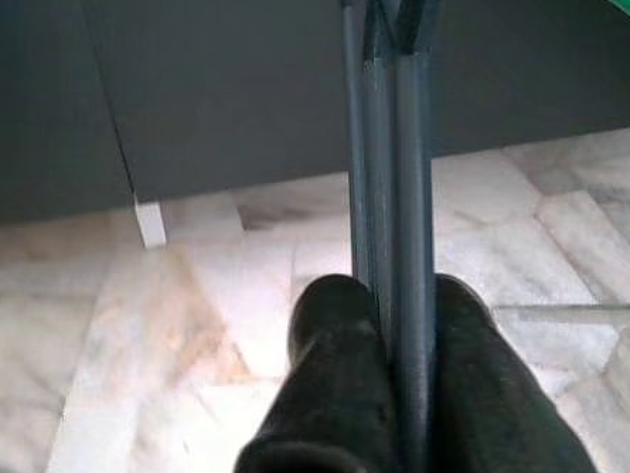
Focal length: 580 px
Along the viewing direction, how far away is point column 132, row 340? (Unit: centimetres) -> 87.4 centimetres
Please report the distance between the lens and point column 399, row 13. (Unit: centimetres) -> 7.7 centimetres
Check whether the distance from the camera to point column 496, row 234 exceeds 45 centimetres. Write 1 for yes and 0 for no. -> 1
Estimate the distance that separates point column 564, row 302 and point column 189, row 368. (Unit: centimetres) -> 63.0 centimetres
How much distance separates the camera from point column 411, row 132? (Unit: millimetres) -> 79 millimetres
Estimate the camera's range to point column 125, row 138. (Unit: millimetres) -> 682 millimetres
